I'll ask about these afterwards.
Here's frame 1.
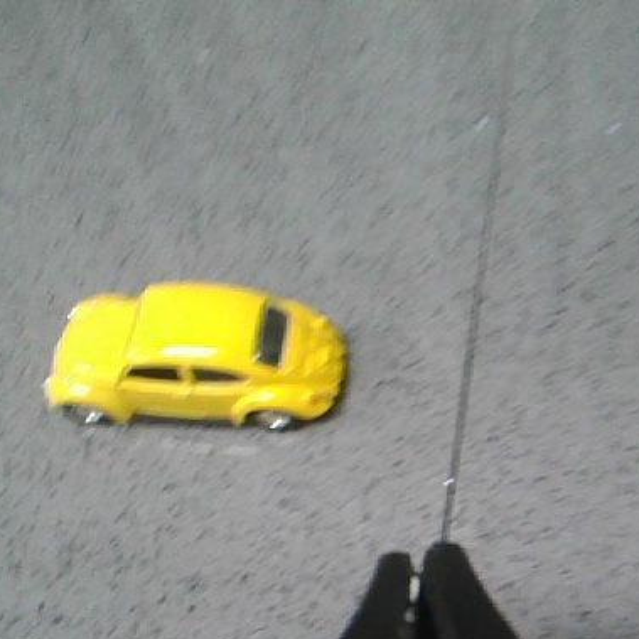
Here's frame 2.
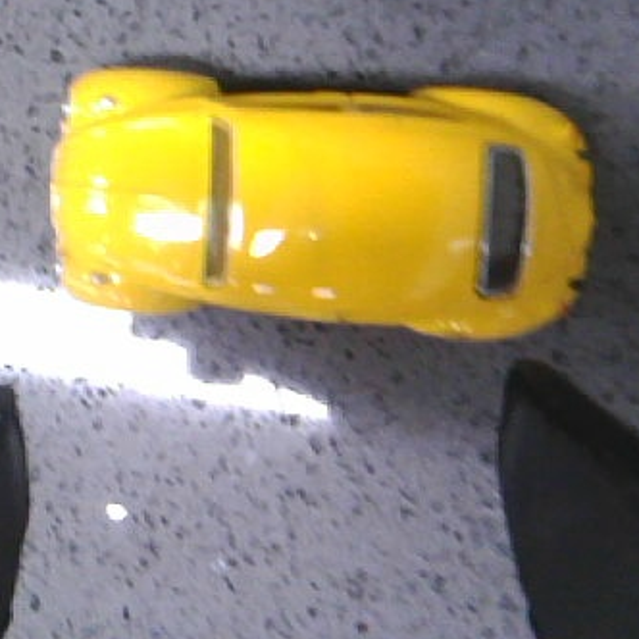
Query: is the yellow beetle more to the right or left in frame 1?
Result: Left
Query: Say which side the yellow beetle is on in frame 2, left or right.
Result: Right
